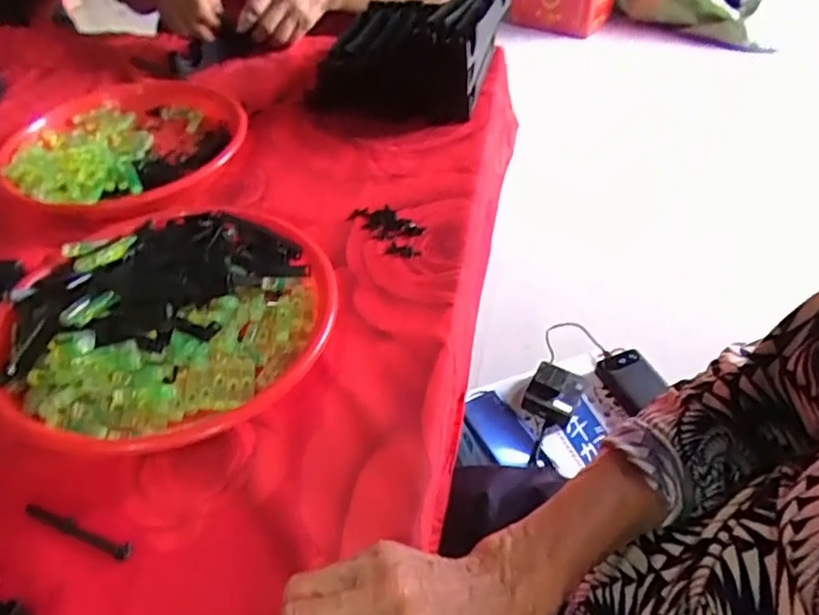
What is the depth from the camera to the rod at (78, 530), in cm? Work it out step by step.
Opposite edges: (25, 509), (130, 555)
Physical size parallel to the image plane ≈ 6.9 cm
Apparent size = √((130 - 25)² + (555 - 509)²) = 115 px
Focal length ≈ 600 px
Depth = focal length · physical size / apparent size = 600 · 6.9 / 115 = 36.0 cm
